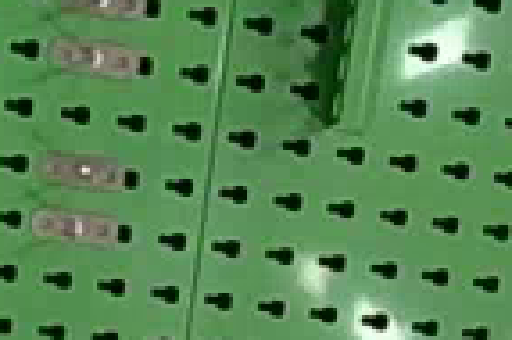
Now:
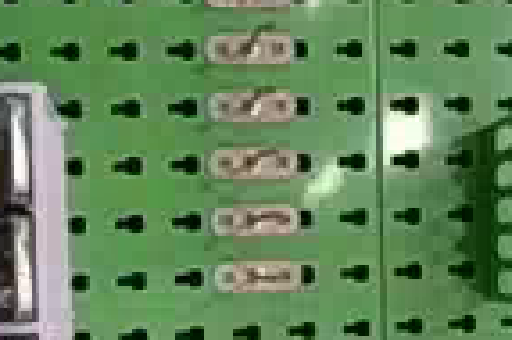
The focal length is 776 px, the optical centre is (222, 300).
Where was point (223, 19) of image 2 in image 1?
out of view
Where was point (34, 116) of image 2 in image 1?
out of view
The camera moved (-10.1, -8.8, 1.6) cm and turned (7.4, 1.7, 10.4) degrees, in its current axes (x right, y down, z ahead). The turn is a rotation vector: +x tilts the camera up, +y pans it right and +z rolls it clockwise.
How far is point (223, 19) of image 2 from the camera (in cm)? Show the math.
Same point in image 1: out of view, so can't triangulate
Depth by eye ≈ 74.2 cm
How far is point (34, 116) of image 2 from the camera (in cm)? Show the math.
Same point in image 1: out of view, so can't triangulate
Depth by eye ≈ 56.6 cm
